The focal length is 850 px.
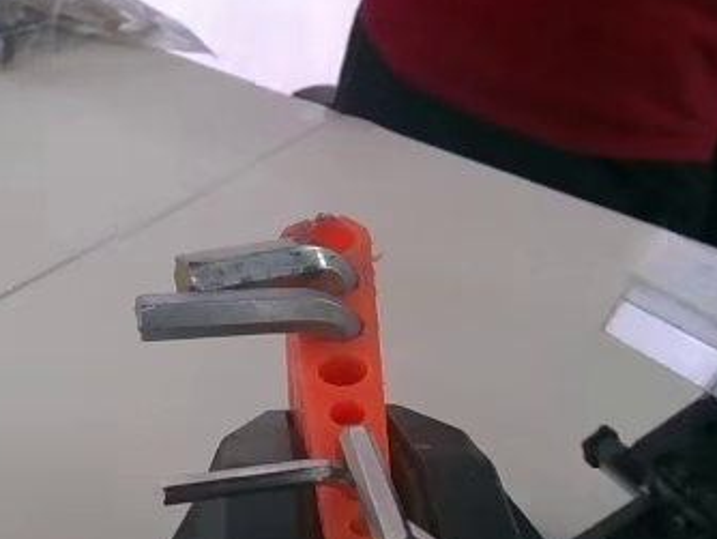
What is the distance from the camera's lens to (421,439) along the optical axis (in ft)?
0.272

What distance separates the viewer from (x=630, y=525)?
0.219 meters

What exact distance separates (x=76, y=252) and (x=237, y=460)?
1.057 ft

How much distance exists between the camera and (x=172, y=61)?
755 millimetres

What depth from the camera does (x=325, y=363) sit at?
0.268 ft

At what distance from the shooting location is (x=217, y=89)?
723mm

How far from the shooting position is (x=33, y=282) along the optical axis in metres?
0.345

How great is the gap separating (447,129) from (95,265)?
527 mm

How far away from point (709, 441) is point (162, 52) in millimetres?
655

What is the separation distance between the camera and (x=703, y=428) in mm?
214

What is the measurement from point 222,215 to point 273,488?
15.94 inches

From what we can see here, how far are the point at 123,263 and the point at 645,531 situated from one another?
10.02 inches

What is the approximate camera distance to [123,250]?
1.296ft

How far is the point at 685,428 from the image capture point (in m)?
0.217

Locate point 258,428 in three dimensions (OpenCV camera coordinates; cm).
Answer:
(-1.0, 1.7, 8.8)

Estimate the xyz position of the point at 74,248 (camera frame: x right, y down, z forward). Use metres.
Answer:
(-0.130, -0.010, 0.382)

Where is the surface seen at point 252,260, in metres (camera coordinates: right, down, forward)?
(-0.010, -0.001, 0.081)
